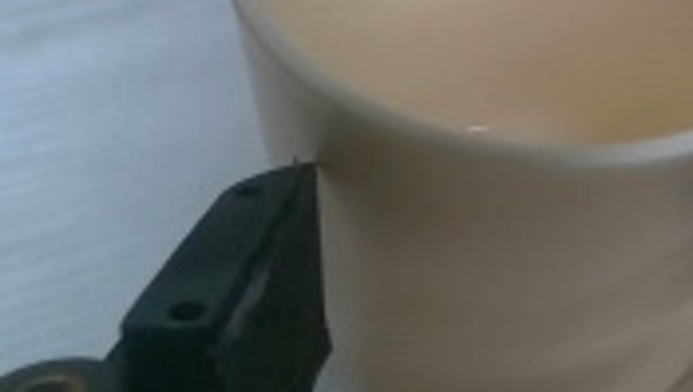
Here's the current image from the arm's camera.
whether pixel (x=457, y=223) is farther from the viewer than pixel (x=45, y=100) Nope
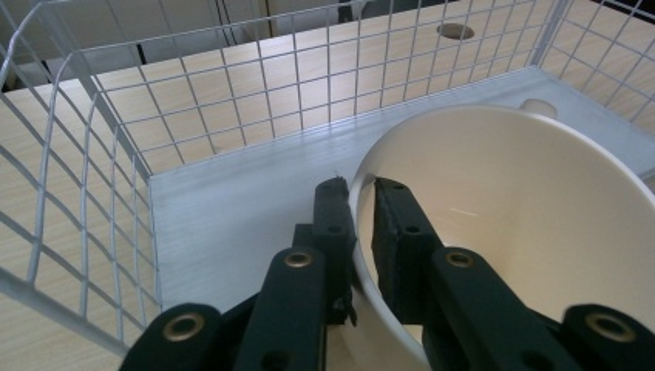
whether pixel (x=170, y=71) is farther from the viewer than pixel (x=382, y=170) Yep
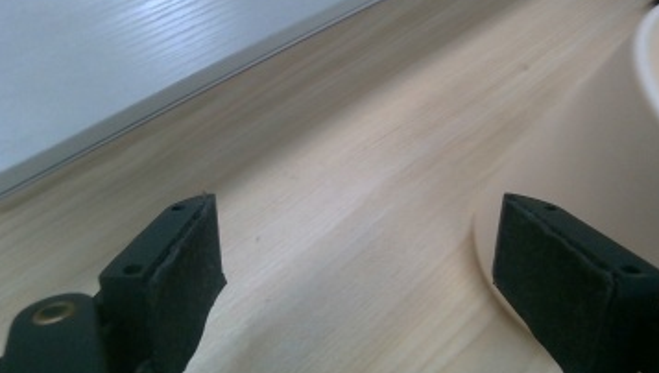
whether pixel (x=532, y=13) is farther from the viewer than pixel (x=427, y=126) Yep
